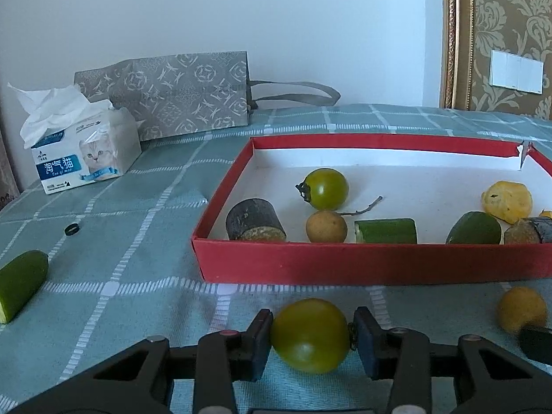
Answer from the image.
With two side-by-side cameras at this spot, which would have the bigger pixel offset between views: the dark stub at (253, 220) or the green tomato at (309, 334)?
The green tomato.
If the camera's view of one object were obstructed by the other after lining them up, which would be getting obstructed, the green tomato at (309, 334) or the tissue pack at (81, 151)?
The tissue pack.
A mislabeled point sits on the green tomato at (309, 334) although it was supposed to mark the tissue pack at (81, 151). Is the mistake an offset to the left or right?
Right.
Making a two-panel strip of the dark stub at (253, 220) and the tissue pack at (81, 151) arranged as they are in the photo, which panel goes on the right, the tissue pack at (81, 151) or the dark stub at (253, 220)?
The dark stub.
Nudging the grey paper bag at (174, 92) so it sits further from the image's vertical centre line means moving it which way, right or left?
Left.
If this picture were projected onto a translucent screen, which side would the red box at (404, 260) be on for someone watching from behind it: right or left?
Left.
